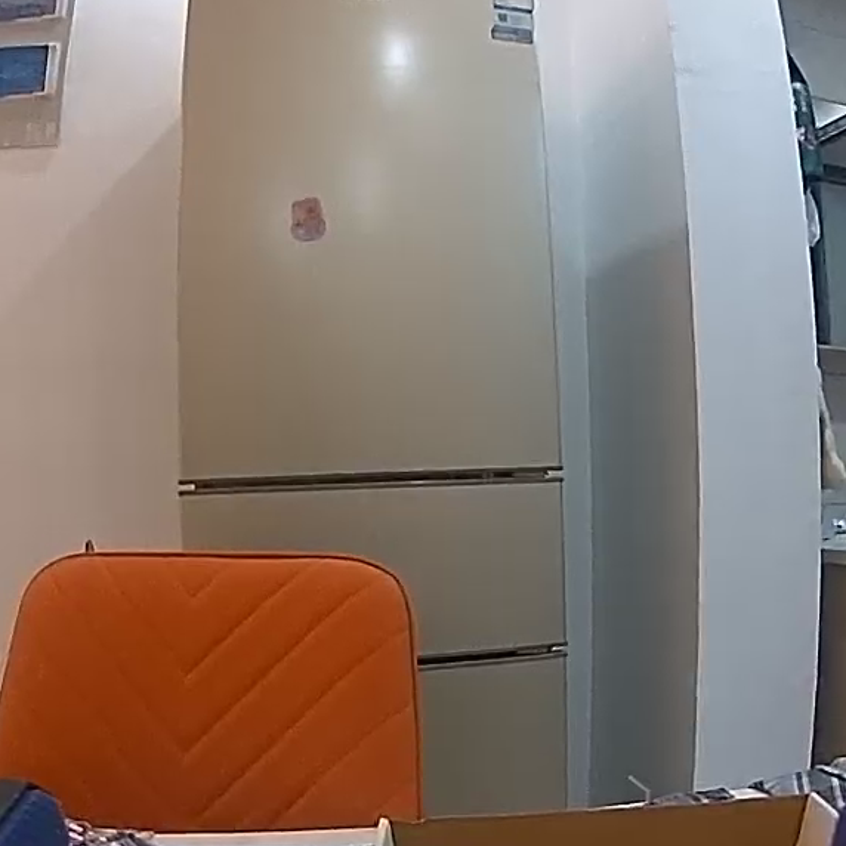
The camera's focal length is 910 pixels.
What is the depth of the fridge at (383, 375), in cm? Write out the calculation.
Physical size ≈ 50.6 cm
Edge pixels: (181, 380), (556, 372)
Size in the image = sqrt((556 - 181)^2 + (380 - 372)^2) = 375 px
Distance from the camera = focal length * physical size / size in the image = 910 * 50.6 / 375 = 122.8 cm
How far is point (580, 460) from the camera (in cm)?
180.3
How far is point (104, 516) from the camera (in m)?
1.589
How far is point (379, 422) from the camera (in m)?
1.186
